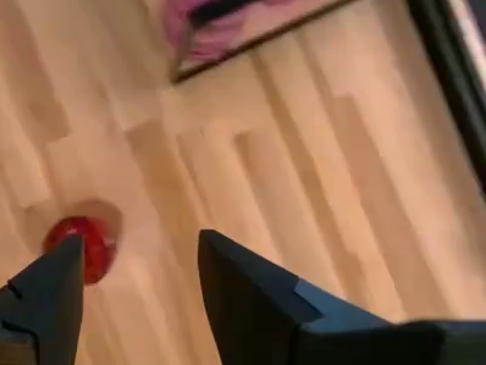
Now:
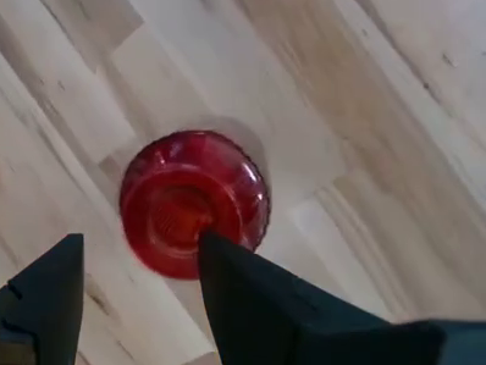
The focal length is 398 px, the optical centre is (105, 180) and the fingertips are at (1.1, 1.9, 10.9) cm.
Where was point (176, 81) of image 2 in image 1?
[83, 172]
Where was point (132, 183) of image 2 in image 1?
[56, 233]
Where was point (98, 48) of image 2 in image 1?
[41, 139]
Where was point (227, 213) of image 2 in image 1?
[96, 257]
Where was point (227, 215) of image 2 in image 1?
[96, 259]
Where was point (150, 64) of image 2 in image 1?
[70, 158]
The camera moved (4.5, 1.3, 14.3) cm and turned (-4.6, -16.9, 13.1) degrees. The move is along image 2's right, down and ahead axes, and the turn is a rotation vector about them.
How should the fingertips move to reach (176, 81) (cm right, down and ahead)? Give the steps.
Match in image 1: (83, 172)
Lens distortion: small
Corrected for the turn = (83, 172) rotated by (4.6, 16.9, -13.1) degrees = (196, 131)
Shift in y = 131 - 81 = 50 px
Pixels from centre = 131 - 180 = -49 px
Depth = (focal length * move down - pixels from centre * move ahead) / shift = (398 * 1.3 - (-49) * 14.3) / 50 = (517.4 - (-700.7)) / 50 = 1218.1 / 50 = 24.4 cm
Right of the camera = (x - centre x) * depth / focal length = (176 - 105) * 24.4 / 398 = 4.4 cm
Down from the camera = (y - centre y) * depth / focal length = (81 - 180) * 24.4 / 398 = -6.1 cm
From the fingertips = (right, down, depth) - fingertips = (4.4, -6.1, 24.4) - (1.1, 1.9, 10.9) = (3.3, -8.0, 13.5) cm
Between the fingers? no
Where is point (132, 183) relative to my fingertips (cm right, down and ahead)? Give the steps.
Match in image 1: (56, 233)
Lens distortion: small
Corrected for the turn = (56, 233) rotated by (4.6, 16.9, -13.1) degrees = (183, 197)
Shift in x = 183 - 132 = 51 px
Pixels from centre = 183 - 105 = 78 px
Depth = (focal length * move right - pixels from centre * move ahead) / shift = (398 * 4.5 - 78 * 14.3) / 51 = (1791 - 1115.4) / 51 = 675.6 / 51 = 13.2 cm
Right of the camera = (x - centre x) * depth / focal length = (132 - 105) * 13.2 / 398 = 0.9 cm
Down from the camera = (y - centre y) * depth / focal length = (183 - 180) * 13.2 / 398 = 0.1 cm
From the fingertips = (right, down, depth) - fingertips = (0.9, 0.1, 13.2) - (1.1, 1.9, 10.9) = (-0.2, -1.8, 2.3) cm
Between the fingers? no
